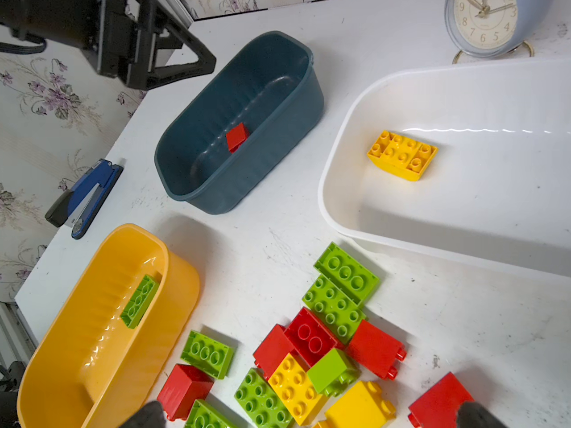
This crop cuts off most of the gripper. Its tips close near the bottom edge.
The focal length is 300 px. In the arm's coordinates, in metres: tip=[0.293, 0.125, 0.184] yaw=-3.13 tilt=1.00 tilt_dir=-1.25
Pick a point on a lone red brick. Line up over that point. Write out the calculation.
Lone red brick: pixel (435, 410)
Going straight down, the gripper lands at: (402, 409)
Gap right in the picture ≈ 0.027 m
Gap up in the picture ≈ 0.000 m
Picture right, in the arm's axes = (cos(yaw), sin(yaw)) = (cos(-3.13), sin(-3.13)) = (-1.000, -0.012)
Picture up, in the arm's axes = (-sin(yaw), cos(yaw)) = (0.012, -1.000)
Move = gap right · picture right + gap up · picture up = 0.027 · (-1.000, -0.012) + 0.000 · (0.012, -1.000) = (-0.027, 0.000) m
Target = tip + move = (0.293, 0.125) + (-0.027, 0.000) = (0.266, 0.125) m
Distance to move = √((-0.027)² + 0.000²) = 0.027 m
Already lined up (within 0.02 m)? 0.027 ≥ 0.02, so no
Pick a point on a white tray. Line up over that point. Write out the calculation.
White tray: pixel (547, 203)
Going straight down, the gripper lands at: (402, 409)
Gap right in the picture ≈ 0.138 m
Gap up in the picture ≈ 0.139 m
Picture right, in the arm's axes = (cos(yaw), sin(yaw)) = (cos(-3.13), sin(-3.13)) = (-1.000, -0.012)
Picture up, in the arm's axes = (-sin(yaw), cos(yaw)) = (0.012, -1.000)
Move = gap right · picture right + gap up · picture up = 0.138 · (-1.000, -0.012) + 0.139 · (0.012, -1.000) = (-0.136, -0.141) m
Target = tip + move = (0.293, 0.125) + (-0.136, -0.141) = (0.157, -0.016) m
Distance to move = √((-0.136)² + (-0.141)²) = 0.196 m
Already lined up (within 0.02 m)? 0.196 ≥ 0.02, so no
